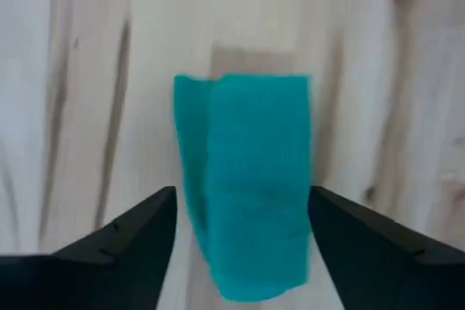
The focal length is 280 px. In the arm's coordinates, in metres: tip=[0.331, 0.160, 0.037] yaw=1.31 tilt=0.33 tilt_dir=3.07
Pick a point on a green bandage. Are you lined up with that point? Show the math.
Green bandage: pixel (245, 147)
Where the gripper would land: (246, 201)
Offset right in the image ≈ 0.000 m
Offset up in the image ≈ 0.021 m
Image right, in the arm's axes = (cos(yaw), sin(yaw)) = (cos(1.31), sin(1.31)) = (0.258, 0.966)
Image up, in the arm's axes = (-sin(yaw), cos(yaw)) = (-0.966, 0.258)
Move = offset right * image right + offset up * image up = 0.000 * (0.258, 0.966) + 0.021 * (-0.966, 0.258) = (-0.020, 0.005) m
Target = tip + move = (0.331, 0.160) + (-0.020, 0.005) = (0.311, 0.165) m
Length of the move = sqrt((-0.020)^2 + 0.005^2) = 0.021 m
Lined up (within 0.02 m)? 0.021 >= 0.02, so no
